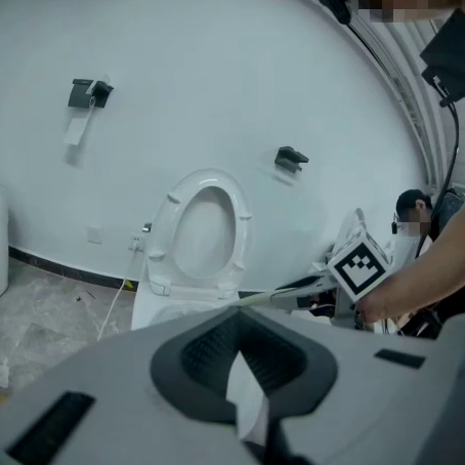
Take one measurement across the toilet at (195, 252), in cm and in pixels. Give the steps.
Real size ~ 34.3 cm
Opposite edges: (147, 243), (245, 262)
Size in pixels = sqrt((245 - 147)**2 + (262 - 243)**2) = 100 px
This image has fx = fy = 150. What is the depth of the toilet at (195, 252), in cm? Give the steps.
Depth = focal length * real size / size in pixels = 150 * 34.3 / 100 = 51.5 cm
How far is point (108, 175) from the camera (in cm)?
60.9
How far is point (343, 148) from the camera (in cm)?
101.5
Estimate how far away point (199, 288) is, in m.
0.527
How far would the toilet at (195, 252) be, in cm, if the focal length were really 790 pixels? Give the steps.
Depth = focal length * real size / size in pixels = 790 * 34.3 / 100 = 271.0 cm
